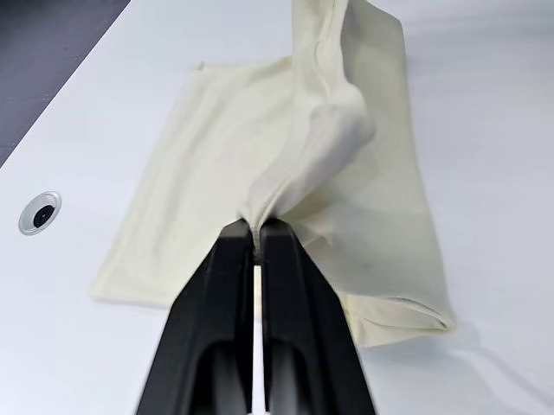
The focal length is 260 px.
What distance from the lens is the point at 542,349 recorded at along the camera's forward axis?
0.168 m

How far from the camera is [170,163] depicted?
0.316 m

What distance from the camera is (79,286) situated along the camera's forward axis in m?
0.280

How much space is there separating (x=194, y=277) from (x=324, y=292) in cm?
3.3

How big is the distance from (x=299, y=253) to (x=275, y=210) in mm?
22

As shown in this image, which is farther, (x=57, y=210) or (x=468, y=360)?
(x=57, y=210)

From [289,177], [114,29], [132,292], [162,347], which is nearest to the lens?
[162,347]

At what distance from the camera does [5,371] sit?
0.249 meters

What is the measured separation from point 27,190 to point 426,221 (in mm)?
505

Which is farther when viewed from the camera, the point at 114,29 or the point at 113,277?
the point at 114,29

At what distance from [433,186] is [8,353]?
44.5cm

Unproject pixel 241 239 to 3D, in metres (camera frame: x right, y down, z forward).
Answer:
(-0.011, 0.006, 0.075)

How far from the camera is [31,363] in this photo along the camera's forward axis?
0.248m

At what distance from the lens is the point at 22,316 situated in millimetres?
277

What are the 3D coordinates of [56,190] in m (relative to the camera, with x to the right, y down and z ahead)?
(-0.301, -0.040, 0.354)

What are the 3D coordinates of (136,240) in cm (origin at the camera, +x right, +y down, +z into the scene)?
(-15.2, 2.2, 27.9)

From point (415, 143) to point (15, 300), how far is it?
1.504 feet

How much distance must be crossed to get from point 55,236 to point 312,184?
365 mm

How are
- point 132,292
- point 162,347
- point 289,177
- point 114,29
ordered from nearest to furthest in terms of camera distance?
point 162,347
point 289,177
point 132,292
point 114,29

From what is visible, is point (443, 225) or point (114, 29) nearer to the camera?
point (443, 225)

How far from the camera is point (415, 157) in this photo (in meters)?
0.246

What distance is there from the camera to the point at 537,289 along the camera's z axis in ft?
0.604

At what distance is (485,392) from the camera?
16.5cm
